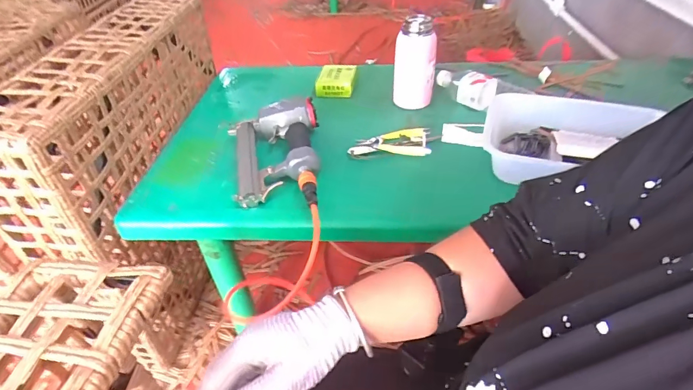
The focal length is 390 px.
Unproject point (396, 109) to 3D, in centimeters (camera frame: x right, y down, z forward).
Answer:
(10.0, -17.1, 78.3)

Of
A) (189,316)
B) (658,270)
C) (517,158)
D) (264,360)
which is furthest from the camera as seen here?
(189,316)

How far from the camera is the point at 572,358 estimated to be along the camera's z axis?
201 mm

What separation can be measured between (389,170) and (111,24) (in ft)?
2.069

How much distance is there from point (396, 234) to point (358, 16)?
158.3 cm

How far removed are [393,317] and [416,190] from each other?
0.306 metres

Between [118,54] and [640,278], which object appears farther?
[118,54]

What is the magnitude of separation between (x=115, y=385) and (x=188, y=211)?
0.253m

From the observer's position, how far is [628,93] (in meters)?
0.804

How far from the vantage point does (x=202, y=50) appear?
3.169 ft

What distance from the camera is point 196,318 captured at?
1.012m

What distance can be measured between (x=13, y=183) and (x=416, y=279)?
0.547 m

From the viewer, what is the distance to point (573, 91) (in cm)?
79.8

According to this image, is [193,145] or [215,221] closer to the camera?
[215,221]

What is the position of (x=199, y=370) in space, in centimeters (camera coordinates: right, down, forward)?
(-34.5, 41.1, 91.6)

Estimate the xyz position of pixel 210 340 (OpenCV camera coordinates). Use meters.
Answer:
(-0.334, 0.360, 0.966)

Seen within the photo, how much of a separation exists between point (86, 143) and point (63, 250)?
0.174m

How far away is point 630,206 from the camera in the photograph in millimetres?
246

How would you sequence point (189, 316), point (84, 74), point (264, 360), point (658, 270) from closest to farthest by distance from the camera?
point (658, 270) < point (264, 360) < point (84, 74) < point (189, 316)

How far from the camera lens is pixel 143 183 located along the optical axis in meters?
0.661

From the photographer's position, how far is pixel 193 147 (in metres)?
0.738

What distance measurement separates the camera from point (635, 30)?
1.052 meters

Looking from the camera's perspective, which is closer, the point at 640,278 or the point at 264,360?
the point at 640,278
